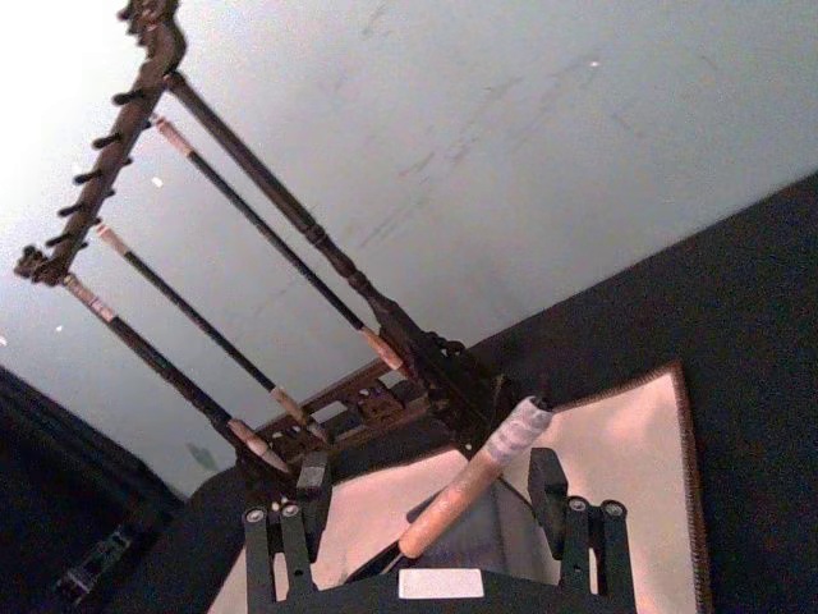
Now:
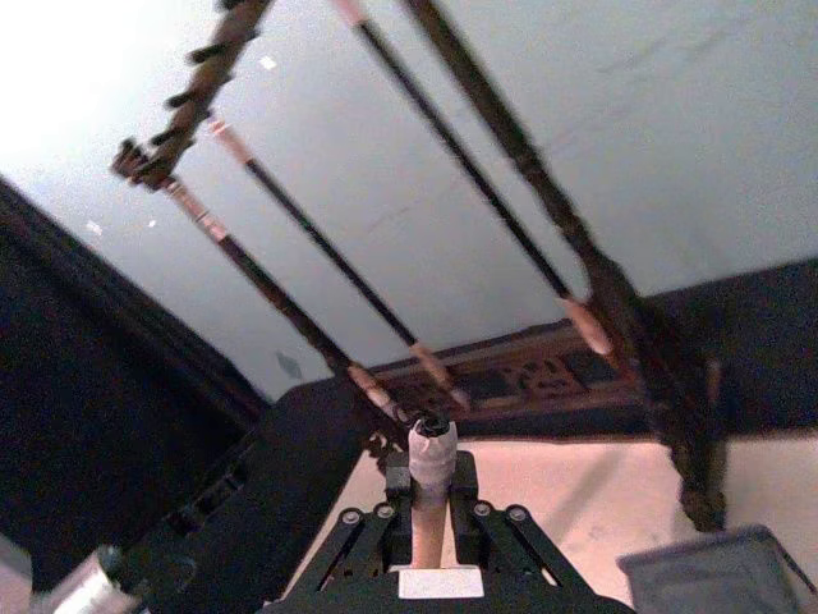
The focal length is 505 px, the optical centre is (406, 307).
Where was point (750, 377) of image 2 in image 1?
[529, 385]
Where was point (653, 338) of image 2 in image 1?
[430, 353]
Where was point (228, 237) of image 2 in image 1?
[116, 317]
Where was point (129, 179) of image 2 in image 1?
[30, 279]
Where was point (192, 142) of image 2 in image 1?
[84, 244]
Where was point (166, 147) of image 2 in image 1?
[61, 248]
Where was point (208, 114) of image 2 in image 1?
[97, 221]
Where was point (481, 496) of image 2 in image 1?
[348, 522]
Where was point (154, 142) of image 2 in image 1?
[49, 244]
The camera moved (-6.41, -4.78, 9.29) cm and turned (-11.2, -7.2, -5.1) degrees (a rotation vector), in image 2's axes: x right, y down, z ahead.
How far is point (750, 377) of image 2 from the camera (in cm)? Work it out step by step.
In image 1: (529, 385)
Lens distortion: small
With the camera's turn undone = (529, 385) rotated by (11.2, 7.2, 5.1) degrees = (593, 301)
Parallax in x = 593 - 750 = -157 px
Pixels from centre = 593 - 406 = 187 px
Depth = (focal length * move right - pixels from centre * move ahead) / parallax = (505 * (-6.41) - 187 * 9.29) / (-157) = (-3237.05 - 1737.23) / (-157) = -4974.28 / (-157) = 31.7 cm
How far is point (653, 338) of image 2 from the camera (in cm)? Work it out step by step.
In image 1: (430, 353)
Lens distortion: small
With the camera's turn undone = (430, 353) rotated by (11.2, 7.2, 5.1) degrees = (495, 259)
Parallax in x = 495 - 653 = -158 px
Pixels from centre = 495 - 406 = 89 px
Depth = (focal length * move right - pixels from centre * move ahead) / parallax = (505 * (-6.41) - 89 * 9.29) / (-158) = (-3237.05 - 826.81) / (-158) = -4063.86 / (-158) = 25.7 cm
